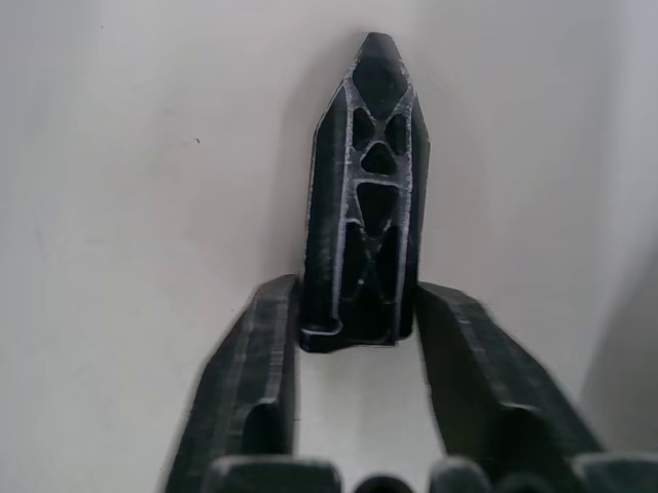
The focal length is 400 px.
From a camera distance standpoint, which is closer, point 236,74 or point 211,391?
point 211,391

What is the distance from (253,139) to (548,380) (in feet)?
0.27

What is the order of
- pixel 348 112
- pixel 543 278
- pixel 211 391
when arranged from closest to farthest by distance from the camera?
1. pixel 211 391
2. pixel 348 112
3. pixel 543 278

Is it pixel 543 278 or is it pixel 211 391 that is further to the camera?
pixel 543 278

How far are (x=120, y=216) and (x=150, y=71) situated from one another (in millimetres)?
37

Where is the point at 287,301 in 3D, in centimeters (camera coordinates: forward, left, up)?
(8.3, 0.9, -1.1)

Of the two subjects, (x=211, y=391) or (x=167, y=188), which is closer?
(x=211, y=391)

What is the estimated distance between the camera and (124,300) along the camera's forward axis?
105 mm

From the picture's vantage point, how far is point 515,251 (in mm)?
105

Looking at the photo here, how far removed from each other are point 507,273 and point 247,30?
0.09 m

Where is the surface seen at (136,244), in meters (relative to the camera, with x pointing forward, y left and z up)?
(0.104, 0.050, 0.000)

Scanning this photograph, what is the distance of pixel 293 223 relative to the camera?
0.10m

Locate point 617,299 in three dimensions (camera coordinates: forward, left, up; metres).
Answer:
(0.107, -0.076, -0.014)

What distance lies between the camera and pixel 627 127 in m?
0.10

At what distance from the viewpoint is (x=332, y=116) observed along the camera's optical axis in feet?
0.28

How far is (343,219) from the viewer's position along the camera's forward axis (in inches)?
3.40

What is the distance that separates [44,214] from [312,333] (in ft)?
0.25

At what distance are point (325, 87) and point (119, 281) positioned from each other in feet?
0.24

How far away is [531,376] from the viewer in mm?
65

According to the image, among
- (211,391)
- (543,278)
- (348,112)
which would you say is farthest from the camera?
(543,278)

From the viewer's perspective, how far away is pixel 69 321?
0.345 ft

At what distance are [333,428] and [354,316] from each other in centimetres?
3.4

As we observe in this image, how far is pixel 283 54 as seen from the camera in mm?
101
